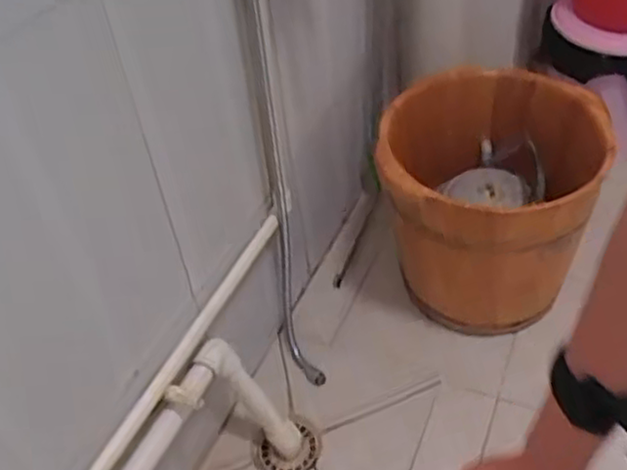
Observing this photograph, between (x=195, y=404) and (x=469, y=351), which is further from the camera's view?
(x=469, y=351)

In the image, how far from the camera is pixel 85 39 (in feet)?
2.382

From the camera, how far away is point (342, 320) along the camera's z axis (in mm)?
1222

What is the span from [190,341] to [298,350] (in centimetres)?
25.8

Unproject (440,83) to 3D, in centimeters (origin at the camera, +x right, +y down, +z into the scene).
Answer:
(20.6, -24.4, 112.8)

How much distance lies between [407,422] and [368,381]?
0.297 ft

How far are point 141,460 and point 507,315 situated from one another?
1.992ft

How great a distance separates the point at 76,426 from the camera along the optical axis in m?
0.826

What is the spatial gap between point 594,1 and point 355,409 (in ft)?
2.848

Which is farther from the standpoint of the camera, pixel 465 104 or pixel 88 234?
pixel 465 104

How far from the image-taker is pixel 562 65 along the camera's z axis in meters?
1.317

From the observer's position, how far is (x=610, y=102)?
1324 mm

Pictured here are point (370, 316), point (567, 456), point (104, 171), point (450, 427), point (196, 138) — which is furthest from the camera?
point (370, 316)

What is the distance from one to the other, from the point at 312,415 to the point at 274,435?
62mm

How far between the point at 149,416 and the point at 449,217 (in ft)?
1.488

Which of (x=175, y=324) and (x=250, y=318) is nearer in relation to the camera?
(x=175, y=324)

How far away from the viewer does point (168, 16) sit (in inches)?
34.88

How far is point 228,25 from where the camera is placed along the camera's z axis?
36.78 inches

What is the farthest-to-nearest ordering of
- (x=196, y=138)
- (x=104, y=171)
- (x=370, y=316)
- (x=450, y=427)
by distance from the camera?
(x=370, y=316)
(x=450, y=427)
(x=196, y=138)
(x=104, y=171)

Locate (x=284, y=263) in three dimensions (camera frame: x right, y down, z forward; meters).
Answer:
(-0.044, 0.045, 1.172)

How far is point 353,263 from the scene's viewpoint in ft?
4.230

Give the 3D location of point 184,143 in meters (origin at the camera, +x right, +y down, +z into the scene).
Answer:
(-0.172, -0.124, 0.990)

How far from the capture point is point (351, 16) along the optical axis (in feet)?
4.804
